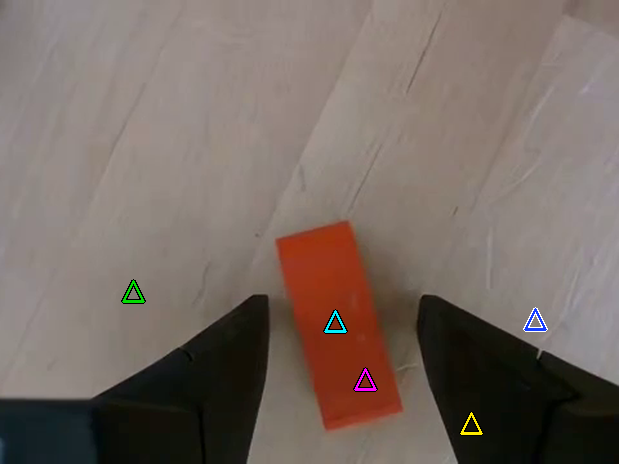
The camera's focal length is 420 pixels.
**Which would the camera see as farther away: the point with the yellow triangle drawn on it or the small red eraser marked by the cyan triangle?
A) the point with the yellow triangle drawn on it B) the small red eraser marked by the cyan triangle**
B

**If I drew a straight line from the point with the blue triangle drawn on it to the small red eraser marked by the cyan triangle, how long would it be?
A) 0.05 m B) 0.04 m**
A

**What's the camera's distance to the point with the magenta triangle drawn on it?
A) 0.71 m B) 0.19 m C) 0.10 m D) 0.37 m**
C

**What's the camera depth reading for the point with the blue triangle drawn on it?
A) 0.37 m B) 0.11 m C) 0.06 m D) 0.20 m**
B

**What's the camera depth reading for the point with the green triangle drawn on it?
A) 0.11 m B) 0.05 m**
A

